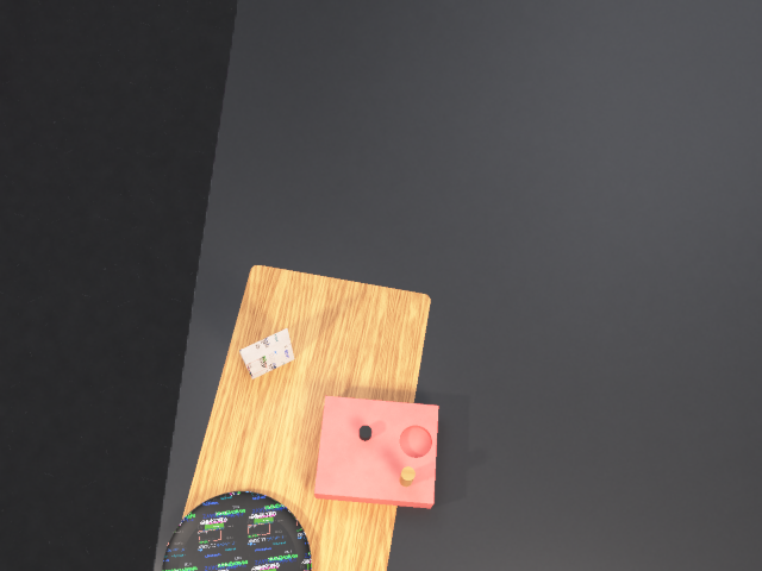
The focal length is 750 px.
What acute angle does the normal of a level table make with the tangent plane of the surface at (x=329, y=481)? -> ~90°
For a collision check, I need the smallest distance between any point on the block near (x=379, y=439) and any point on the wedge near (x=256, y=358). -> ~8.2 centimeters
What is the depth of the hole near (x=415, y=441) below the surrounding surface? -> ~1.2 centimeters
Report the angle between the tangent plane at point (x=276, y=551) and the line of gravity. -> ~90°
